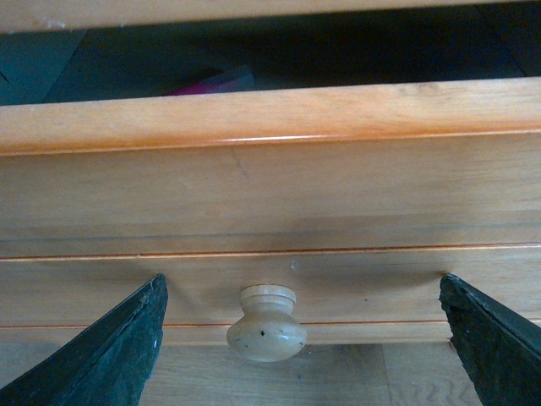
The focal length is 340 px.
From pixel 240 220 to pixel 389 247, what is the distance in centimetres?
3.9

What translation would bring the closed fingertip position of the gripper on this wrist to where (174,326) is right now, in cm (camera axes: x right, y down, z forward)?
(-4.8, 2.7, 3.9)

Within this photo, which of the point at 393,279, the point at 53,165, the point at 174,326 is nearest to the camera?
the point at 53,165

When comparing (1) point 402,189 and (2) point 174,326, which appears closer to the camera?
(1) point 402,189

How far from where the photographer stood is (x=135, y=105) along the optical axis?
62mm

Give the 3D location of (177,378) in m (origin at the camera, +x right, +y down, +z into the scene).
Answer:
(-0.113, 0.205, 0.400)

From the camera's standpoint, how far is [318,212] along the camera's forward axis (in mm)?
70

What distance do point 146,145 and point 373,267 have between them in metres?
0.07

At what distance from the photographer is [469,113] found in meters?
0.06

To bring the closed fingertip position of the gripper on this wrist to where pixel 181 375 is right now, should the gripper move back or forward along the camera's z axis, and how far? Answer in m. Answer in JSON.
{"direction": "forward", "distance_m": 0.301}

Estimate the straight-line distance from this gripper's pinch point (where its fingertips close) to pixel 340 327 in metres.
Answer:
0.05

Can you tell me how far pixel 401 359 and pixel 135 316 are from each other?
39.6 cm

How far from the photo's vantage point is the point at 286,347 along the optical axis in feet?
0.30

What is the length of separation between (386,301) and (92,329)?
8.9 cm

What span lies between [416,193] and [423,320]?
85 mm

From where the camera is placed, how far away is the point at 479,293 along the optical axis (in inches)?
3.30

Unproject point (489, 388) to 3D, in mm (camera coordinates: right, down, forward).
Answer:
(53, 44, 80)

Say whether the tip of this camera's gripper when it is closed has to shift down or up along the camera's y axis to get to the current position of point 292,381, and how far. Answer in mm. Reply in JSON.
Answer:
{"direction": "down", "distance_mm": 180}

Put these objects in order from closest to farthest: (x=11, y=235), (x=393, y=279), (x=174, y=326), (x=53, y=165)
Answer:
(x=53, y=165) < (x=11, y=235) < (x=393, y=279) < (x=174, y=326)

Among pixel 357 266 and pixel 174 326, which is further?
pixel 174 326

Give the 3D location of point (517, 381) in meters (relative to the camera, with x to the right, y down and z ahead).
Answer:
(0.053, 0.038, 0.072)

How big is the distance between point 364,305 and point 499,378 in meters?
0.05

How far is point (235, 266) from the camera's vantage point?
95mm

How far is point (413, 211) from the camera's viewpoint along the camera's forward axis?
7.2 centimetres

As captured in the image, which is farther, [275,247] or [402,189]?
[275,247]

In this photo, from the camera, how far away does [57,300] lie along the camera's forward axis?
0.380 feet

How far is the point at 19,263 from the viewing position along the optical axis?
93mm
